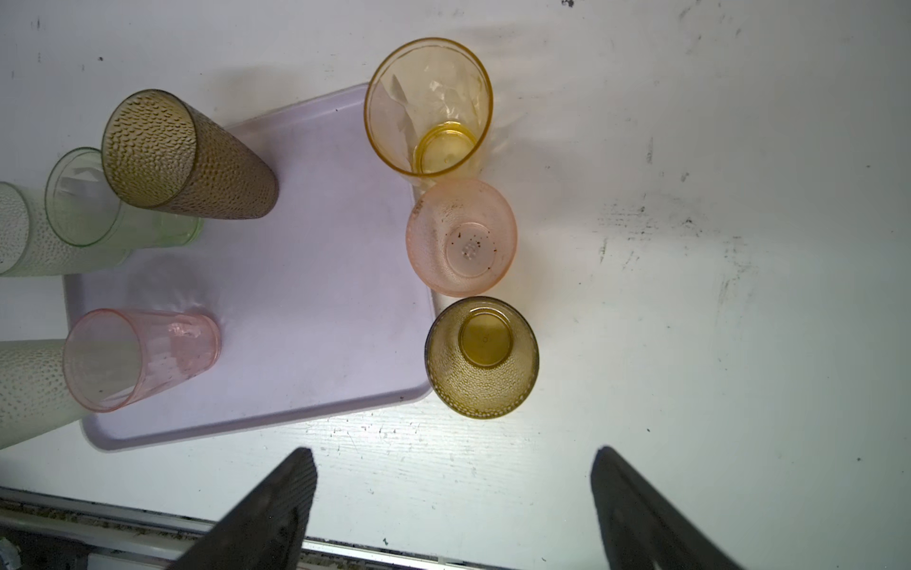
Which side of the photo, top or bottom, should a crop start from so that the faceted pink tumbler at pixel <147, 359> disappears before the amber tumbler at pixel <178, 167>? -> bottom
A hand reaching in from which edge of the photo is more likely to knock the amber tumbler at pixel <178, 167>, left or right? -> left
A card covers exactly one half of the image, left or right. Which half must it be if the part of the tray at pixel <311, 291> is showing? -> right
